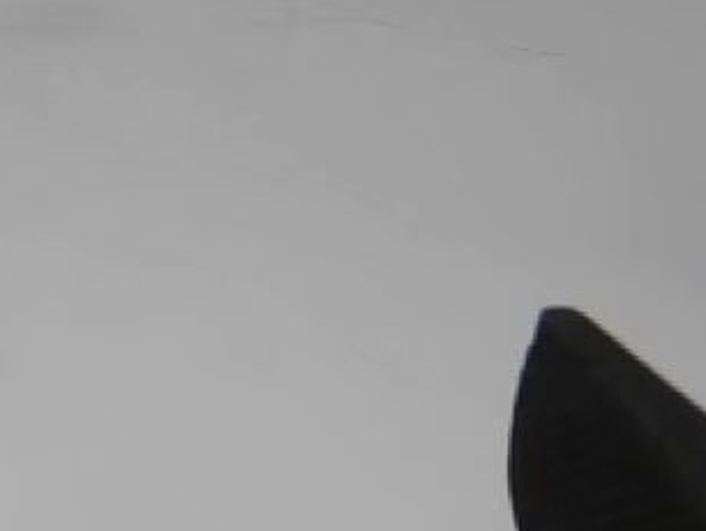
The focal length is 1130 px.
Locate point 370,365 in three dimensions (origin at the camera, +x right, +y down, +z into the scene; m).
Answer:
(0.005, 0.032, 0.371)

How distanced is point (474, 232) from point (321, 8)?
0.120 metres

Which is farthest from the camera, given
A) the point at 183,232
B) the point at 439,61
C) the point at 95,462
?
the point at 439,61

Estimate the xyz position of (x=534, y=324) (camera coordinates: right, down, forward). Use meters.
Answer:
(0.061, 0.019, 0.392)

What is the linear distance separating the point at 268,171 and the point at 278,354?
7.5 cm

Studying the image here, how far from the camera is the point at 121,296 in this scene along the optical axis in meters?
0.367

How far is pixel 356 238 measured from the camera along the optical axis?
0.398 meters

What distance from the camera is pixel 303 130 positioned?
422 mm

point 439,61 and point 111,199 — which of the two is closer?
point 111,199

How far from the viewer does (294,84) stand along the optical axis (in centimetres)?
43.3

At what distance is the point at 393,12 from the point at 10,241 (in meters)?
0.189

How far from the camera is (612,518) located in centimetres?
10.0

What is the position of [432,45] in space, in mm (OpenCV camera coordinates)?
(32, -90, 459)

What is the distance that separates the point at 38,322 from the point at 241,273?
6.9cm

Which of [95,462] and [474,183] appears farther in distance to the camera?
[474,183]

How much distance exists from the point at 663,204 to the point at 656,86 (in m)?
0.061

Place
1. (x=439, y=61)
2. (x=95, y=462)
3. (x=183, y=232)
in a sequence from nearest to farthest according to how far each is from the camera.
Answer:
1. (x=95, y=462)
2. (x=183, y=232)
3. (x=439, y=61)

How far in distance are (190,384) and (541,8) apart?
234 mm

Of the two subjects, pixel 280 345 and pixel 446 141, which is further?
pixel 446 141

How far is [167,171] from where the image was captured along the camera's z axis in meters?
0.399

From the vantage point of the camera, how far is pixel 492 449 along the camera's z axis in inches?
14.32

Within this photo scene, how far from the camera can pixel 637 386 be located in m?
0.104

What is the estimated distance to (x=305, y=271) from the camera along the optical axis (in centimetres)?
38.7
